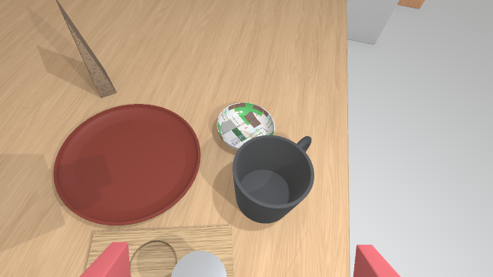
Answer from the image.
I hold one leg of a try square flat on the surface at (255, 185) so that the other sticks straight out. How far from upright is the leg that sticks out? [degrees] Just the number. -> 0
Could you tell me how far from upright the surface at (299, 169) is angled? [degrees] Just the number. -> 6
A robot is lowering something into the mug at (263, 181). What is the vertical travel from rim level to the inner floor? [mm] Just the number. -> 67
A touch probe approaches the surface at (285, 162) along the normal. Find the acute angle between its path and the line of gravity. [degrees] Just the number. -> 83
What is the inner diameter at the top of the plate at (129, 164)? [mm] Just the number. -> 177
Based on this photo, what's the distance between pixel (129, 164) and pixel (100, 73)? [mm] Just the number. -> 143
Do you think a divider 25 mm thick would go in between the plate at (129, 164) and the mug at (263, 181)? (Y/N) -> Y
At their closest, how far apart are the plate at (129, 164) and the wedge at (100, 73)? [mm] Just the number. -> 39
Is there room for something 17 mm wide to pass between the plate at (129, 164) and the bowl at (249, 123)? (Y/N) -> Y
